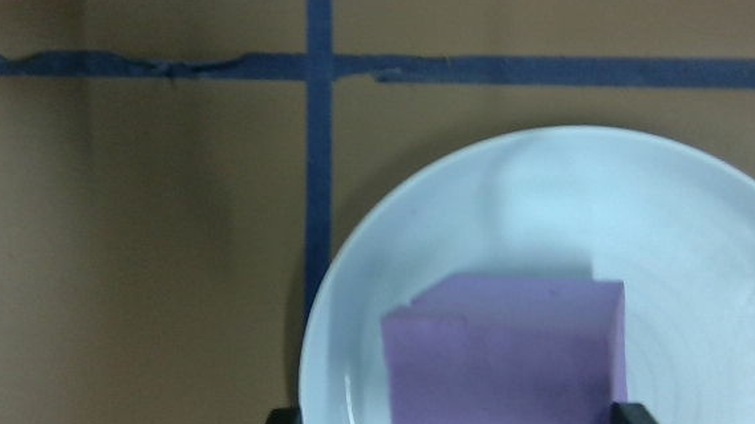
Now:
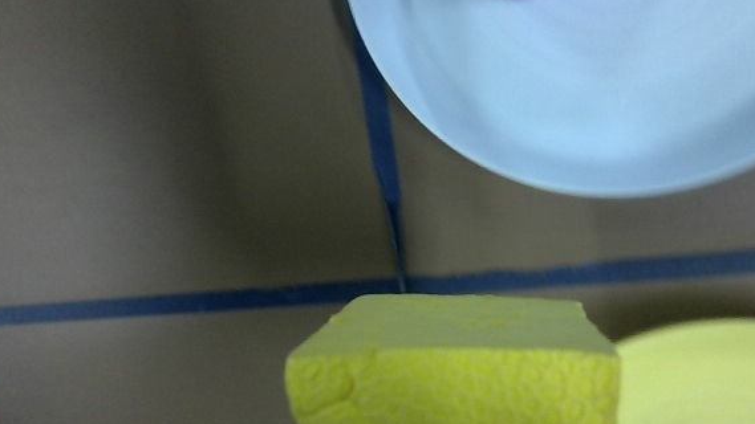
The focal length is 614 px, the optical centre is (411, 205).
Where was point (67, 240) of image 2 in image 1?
out of view
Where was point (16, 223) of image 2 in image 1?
out of view
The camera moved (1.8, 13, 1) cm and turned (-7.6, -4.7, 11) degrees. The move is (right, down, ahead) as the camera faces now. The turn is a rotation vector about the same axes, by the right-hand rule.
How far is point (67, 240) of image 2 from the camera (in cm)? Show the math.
Match in image 1: out of view, so can't triangulate
Depth ≈ 29.0 cm
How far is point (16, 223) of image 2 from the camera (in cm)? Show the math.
Match in image 1: out of view, so can't triangulate
Depth ≈ 29.4 cm
